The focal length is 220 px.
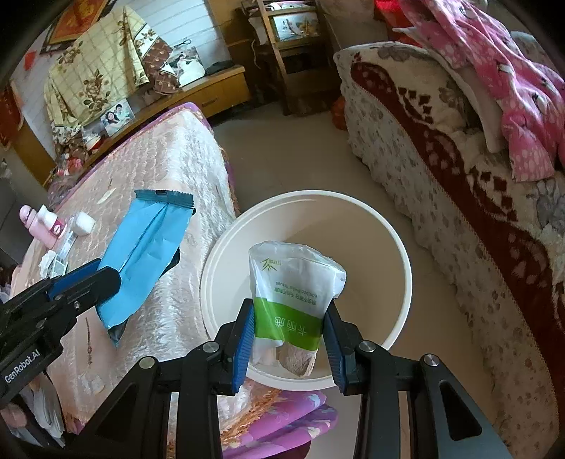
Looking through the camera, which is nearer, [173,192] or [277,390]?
[173,192]

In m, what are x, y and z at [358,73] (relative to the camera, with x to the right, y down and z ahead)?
(0.191, -0.456, 0.400)

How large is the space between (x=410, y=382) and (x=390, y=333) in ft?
0.50

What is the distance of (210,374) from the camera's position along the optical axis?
65 millimetres

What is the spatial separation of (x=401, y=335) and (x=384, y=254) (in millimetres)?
358

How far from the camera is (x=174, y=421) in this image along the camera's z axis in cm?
11.0

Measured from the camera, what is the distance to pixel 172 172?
299 mm

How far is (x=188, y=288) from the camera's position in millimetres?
219

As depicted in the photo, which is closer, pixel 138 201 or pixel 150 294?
pixel 138 201

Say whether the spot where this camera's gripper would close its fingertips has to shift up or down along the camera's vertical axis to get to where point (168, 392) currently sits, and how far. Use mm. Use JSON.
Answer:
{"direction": "down", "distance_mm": 18}

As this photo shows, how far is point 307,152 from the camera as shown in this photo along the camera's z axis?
95.3 cm

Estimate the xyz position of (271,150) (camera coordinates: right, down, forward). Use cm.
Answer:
(-7.1, -51.4, 103.3)

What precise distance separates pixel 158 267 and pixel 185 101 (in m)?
1.41

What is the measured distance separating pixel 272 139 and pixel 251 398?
3.843 ft

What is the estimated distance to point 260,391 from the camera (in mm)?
248

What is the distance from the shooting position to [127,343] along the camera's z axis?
15.3 centimetres

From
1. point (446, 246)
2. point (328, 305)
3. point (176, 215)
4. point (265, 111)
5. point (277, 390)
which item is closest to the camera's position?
point (328, 305)

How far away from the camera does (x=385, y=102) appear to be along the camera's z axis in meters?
0.40

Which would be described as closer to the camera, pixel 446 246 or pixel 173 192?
pixel 173 192

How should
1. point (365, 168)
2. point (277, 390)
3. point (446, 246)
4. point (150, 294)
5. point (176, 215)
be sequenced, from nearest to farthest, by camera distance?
point (176, 215)
point (150, 294)
point (277, 390)
point (446, 246)
point (365, 168)

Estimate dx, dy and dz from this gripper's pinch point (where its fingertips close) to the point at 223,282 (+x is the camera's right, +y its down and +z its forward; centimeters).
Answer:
(-8.9, 0.9, 17.1)

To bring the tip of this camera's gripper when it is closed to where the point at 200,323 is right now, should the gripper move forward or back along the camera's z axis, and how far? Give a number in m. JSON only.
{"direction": "forward", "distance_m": 0.080}

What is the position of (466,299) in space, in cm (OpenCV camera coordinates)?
(47.2, 12.8, 40.8)

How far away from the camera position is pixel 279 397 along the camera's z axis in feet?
0.99

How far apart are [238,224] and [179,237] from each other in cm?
18.8

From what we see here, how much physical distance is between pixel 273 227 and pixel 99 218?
34.1 centimetres

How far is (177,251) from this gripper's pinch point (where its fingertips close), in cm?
8.0
